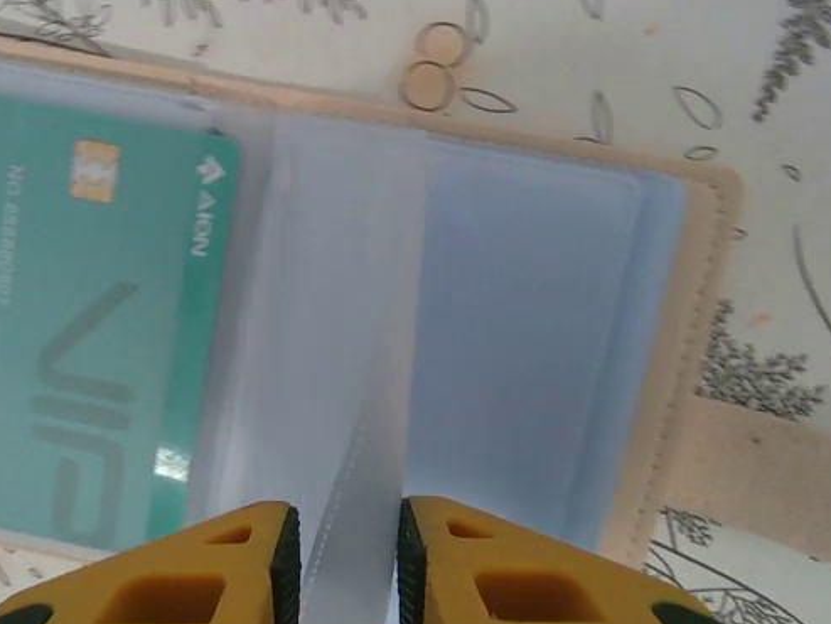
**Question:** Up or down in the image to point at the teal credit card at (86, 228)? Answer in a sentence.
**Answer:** Seen from the hand camera, aiming at the teal credit card calls for a shift up.

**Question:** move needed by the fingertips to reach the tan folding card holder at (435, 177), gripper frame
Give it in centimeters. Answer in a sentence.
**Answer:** In the tool frame, the tan folding card holder is offset from the fingertips by 2 centimeters right, 4 centimeters up and 5 centimeters forward.

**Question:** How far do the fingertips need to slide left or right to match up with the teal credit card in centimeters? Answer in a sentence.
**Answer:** The left/right gap between the gripper fingers and the teal credit card measures 5 centimeters left.

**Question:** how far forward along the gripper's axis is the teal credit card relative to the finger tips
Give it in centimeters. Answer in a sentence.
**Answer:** Measured along the approach axis, the fingertips are short of the teal credit card by 6 centimeters.

